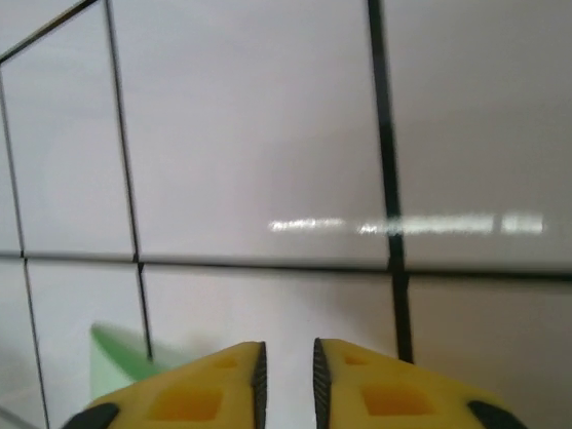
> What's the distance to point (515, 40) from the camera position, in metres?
0.076 m
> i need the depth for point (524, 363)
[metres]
0.081 m
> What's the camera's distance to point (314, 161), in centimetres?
10.3 cm
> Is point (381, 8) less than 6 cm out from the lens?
no
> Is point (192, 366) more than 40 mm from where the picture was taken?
yes
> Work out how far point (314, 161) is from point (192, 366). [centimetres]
5.6 cm
